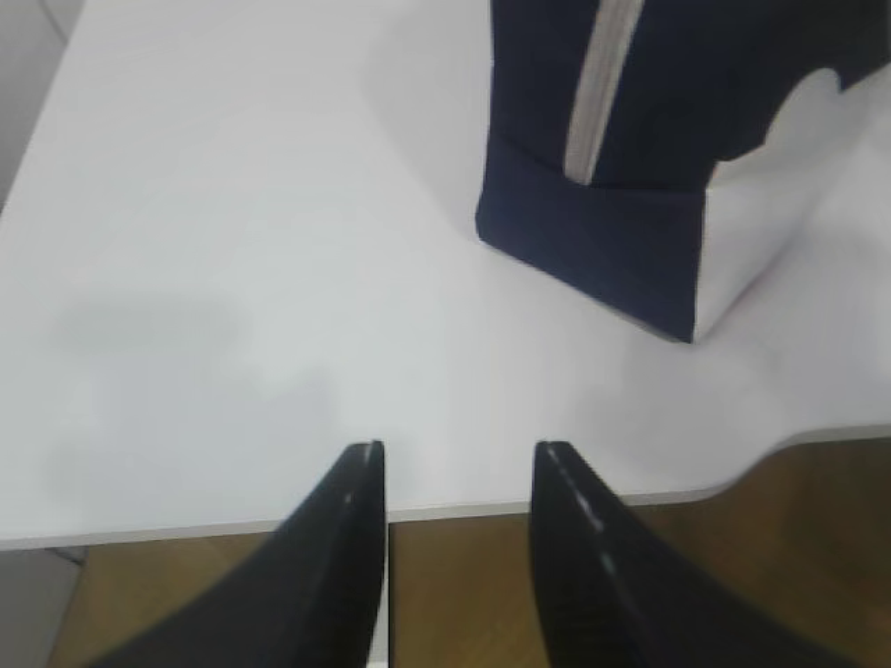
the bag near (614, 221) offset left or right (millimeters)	65 right
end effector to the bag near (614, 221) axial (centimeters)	18
